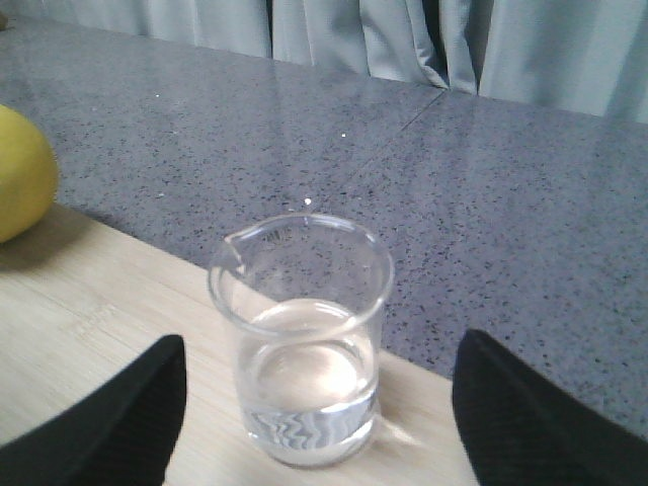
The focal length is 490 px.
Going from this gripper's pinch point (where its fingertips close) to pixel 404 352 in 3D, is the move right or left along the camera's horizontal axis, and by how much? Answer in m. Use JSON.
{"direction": "right", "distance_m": 0.031}

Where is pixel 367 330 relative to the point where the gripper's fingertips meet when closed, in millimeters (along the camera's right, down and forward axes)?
(9, -8, 4)

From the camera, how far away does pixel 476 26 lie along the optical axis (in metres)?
0.429

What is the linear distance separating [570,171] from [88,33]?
0.604m

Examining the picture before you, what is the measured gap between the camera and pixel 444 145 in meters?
0.371

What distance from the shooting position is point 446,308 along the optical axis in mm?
229

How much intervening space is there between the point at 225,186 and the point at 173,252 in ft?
0.239

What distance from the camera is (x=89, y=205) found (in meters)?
0.305

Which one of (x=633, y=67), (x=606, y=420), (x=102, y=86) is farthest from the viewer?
(x=102, y=86)

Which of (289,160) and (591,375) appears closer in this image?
(591,375)

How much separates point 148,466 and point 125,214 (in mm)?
228

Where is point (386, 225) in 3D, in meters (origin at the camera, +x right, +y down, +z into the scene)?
(0.034, -0.004, 0.285)

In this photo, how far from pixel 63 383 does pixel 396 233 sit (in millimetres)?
175

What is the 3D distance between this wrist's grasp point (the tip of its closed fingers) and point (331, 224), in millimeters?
44

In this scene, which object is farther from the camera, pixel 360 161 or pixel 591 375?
pixel 360 161

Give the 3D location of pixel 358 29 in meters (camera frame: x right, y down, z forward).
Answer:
(0.031, -0.201, 0.496)

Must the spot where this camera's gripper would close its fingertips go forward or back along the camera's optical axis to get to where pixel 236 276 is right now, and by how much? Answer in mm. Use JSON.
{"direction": "forward", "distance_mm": 21}

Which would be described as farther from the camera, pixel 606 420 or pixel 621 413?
pixel 621 413

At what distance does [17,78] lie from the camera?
1.653ft

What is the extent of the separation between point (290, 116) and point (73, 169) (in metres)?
0.171

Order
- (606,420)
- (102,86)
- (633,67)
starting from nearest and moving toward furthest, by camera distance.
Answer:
(606,420)
(633,67)
(102,86)

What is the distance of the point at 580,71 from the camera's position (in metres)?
0.422

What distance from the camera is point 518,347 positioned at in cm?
20.9

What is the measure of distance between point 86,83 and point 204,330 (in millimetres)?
393

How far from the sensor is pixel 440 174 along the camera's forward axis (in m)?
0.334

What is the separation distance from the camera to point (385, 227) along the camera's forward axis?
0.932 feet

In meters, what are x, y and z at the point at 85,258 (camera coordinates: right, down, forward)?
(-0.112, 0.012, 0.231)
